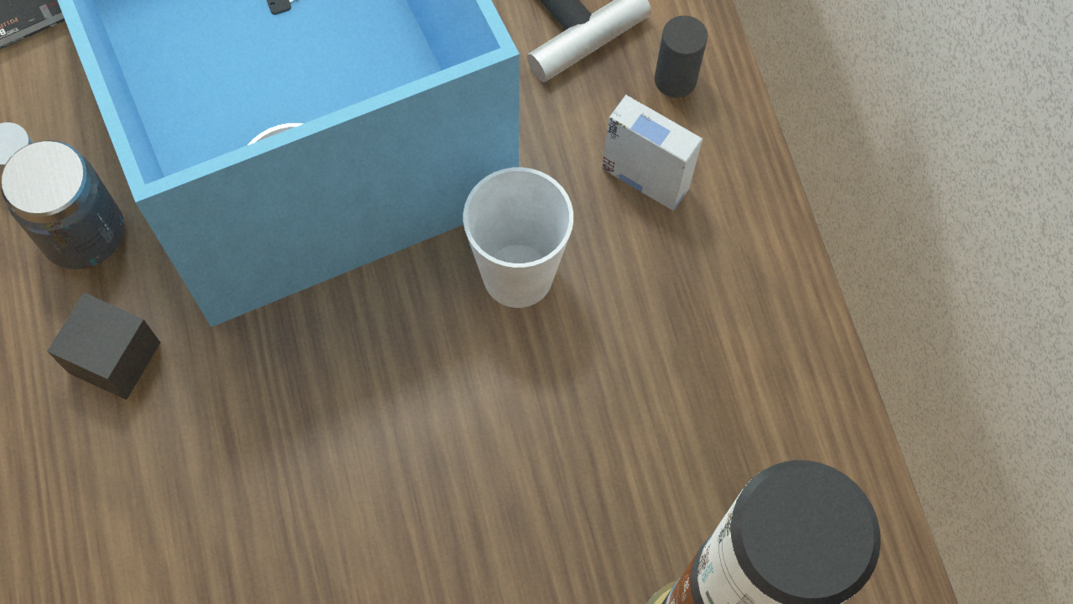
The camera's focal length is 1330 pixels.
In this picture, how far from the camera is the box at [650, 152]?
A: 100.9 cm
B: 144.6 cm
A
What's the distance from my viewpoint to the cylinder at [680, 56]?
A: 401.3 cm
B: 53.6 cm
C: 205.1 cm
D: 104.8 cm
D
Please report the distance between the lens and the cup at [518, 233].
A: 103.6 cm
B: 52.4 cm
A
